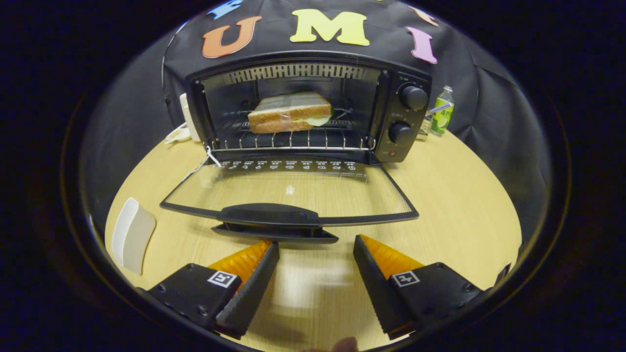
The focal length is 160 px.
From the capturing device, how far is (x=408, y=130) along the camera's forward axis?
0.547 ft

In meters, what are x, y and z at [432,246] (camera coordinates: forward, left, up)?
(0.132, -0.138, -0.094)

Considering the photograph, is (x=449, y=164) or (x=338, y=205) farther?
(x=449, y=164)

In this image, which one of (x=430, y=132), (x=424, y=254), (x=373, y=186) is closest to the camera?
(x=424, y=254)

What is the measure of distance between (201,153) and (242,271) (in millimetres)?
316

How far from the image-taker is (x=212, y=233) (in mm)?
147

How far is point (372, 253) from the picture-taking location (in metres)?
0.107

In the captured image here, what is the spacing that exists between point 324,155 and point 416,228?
165 mm

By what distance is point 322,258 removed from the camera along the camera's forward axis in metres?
0.137

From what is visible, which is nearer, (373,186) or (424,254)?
(424,254)

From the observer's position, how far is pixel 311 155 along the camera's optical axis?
0.709ft

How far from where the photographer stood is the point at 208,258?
0.120m

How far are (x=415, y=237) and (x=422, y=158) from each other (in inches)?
7.91

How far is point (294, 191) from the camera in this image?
19.7 centimetres

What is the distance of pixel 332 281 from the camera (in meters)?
0.118

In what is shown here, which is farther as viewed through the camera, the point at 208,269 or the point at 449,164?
the point at 449,164

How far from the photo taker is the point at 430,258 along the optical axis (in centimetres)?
12.0

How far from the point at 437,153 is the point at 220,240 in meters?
0.446

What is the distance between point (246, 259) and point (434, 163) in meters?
0.348

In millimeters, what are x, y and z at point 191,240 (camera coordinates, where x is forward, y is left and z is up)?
(134, 159, -90)

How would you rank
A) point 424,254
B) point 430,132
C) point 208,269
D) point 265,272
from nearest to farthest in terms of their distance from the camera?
point 208,269, point 265,272, point 424,254, point 430,132

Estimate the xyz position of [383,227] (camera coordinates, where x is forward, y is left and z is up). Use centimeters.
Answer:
(16.1, -7.6, -6.4)

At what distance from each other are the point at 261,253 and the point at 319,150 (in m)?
0.162
